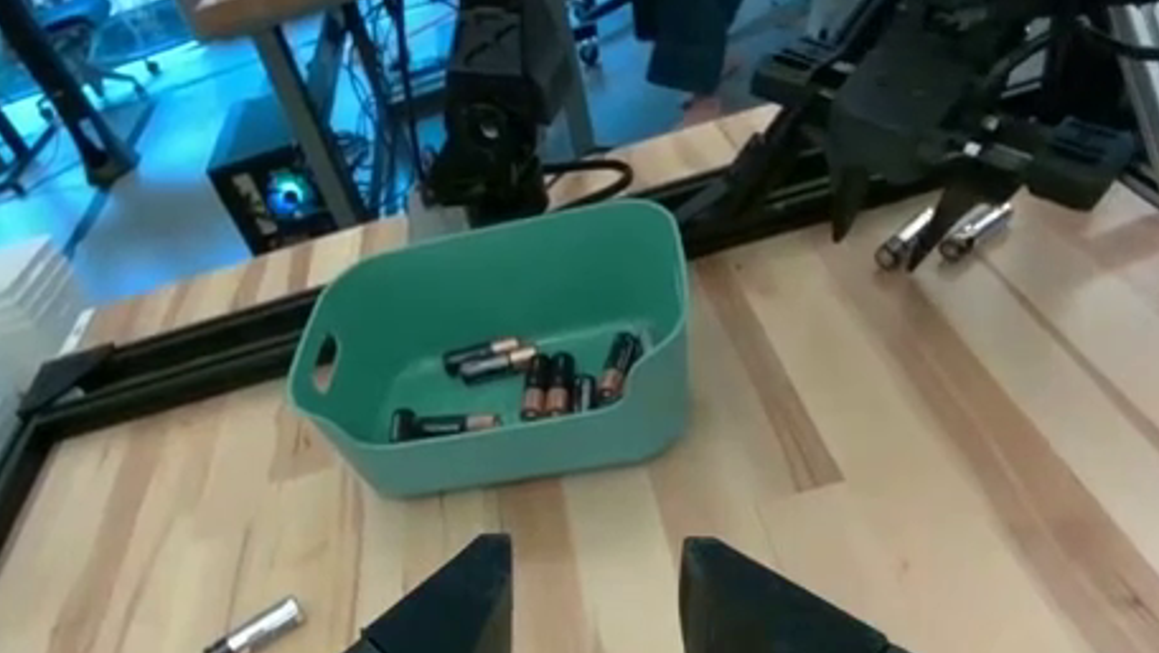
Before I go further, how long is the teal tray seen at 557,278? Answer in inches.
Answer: Estimated 8.5 inches.
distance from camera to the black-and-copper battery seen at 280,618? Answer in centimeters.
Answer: Close to 40.2 centimeters.
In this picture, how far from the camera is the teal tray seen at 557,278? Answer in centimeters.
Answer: Close to 48.7 centimeters.
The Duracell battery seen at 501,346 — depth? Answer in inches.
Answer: It's about 19.7 inches away.
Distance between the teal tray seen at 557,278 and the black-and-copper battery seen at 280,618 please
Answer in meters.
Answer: 0.244 meters or so.
